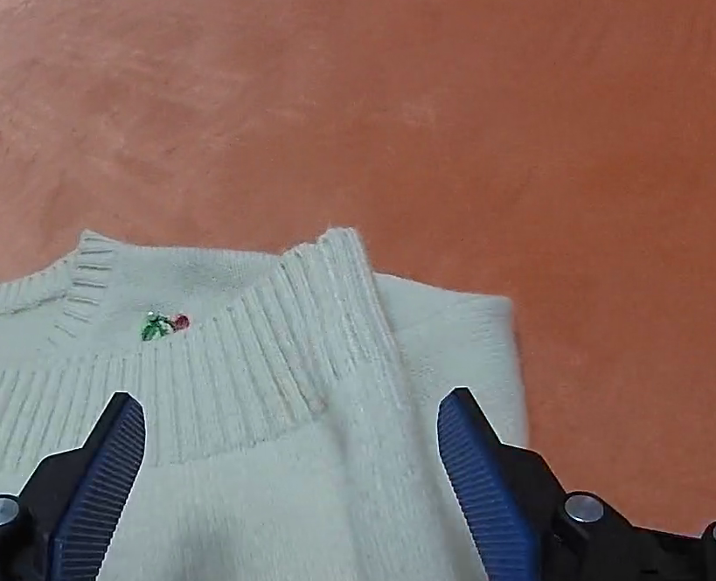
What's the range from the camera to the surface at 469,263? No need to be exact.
239 millimetres
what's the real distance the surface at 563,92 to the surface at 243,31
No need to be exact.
253 millimetres
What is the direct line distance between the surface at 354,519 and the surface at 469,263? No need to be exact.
127 millimetres
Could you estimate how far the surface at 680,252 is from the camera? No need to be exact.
230 millimetres
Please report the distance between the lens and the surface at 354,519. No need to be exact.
154 millimetres
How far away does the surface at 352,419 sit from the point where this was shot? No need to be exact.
175 millimetres
